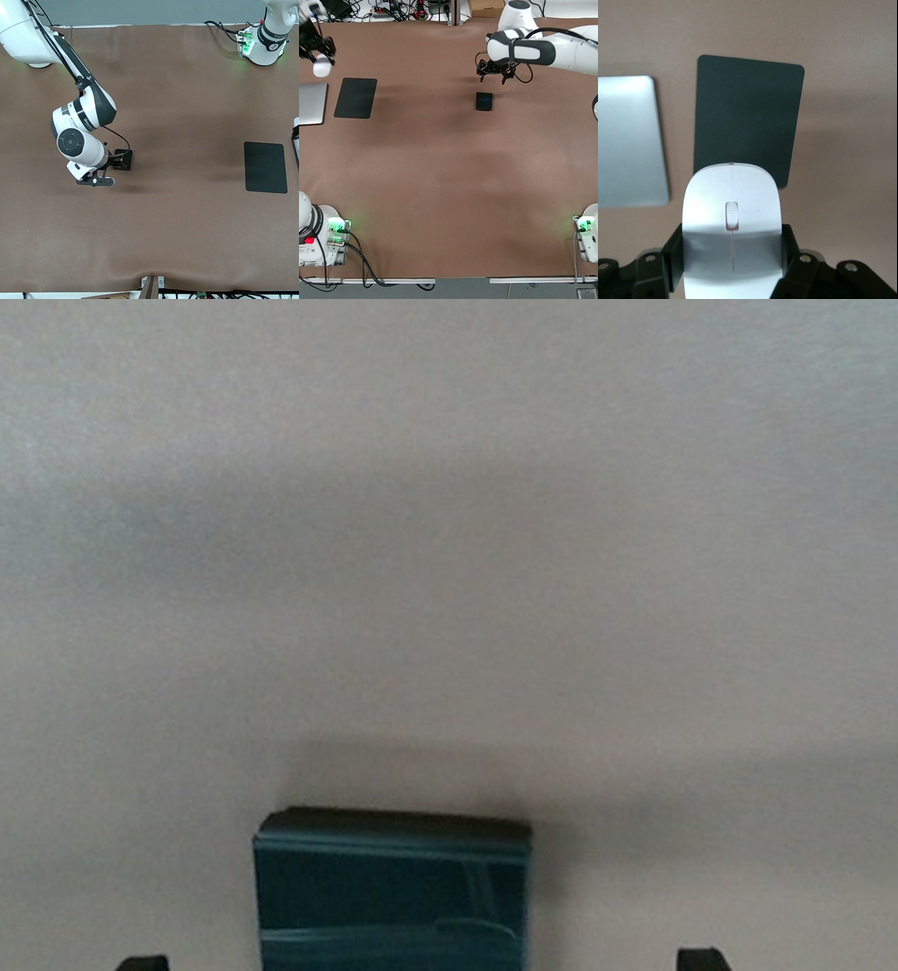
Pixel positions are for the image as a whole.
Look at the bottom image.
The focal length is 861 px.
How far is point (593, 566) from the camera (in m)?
0.206
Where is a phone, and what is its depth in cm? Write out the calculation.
Position in the image: (396, 965)
Edges: (262, 958), (523, 968)
Size in pixels = √((523 − 262)² + (968 − 958)²) = 261 px
Physical size ≈ 6.9 cm
Depth = focal length × physical size / size in pixels = 861 × 6.9 / 261 = 22.8 cm
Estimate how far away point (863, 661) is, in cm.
20.5
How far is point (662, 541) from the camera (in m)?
0.203
